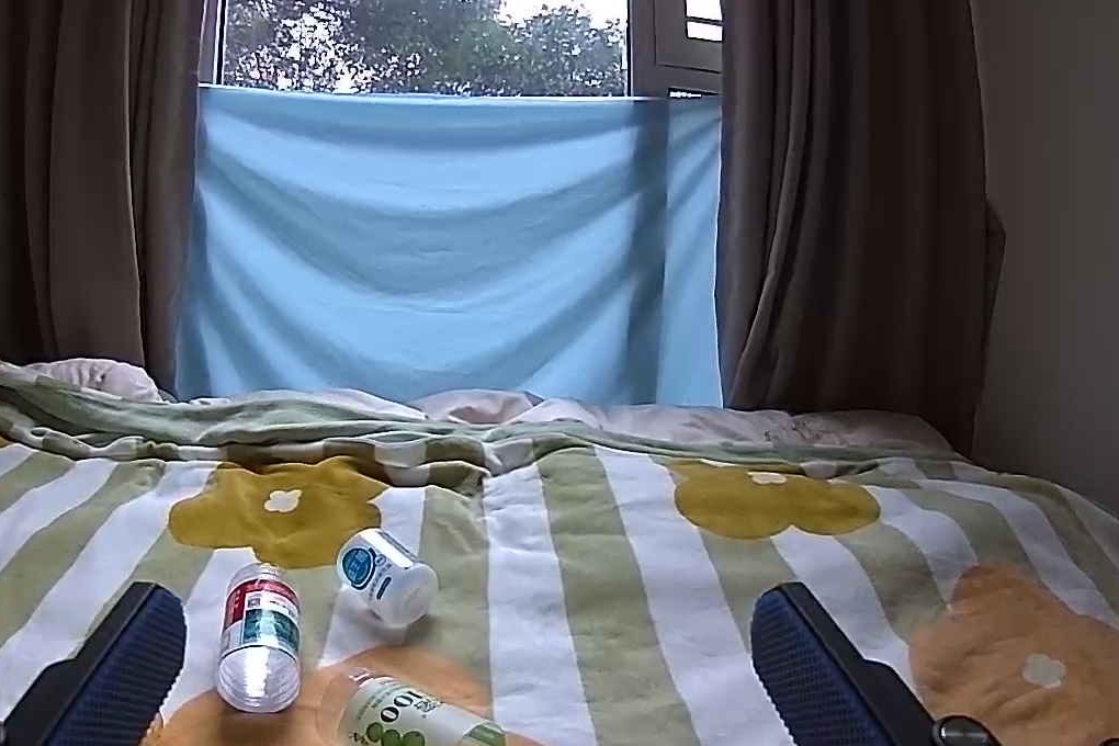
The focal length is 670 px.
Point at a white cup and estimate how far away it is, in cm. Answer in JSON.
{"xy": [386, 580], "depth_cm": 53.0}
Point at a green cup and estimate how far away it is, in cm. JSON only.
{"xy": [424, 742], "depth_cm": 33.1}
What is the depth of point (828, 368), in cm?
115.6
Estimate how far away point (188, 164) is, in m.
1.100
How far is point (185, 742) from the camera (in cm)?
37.7
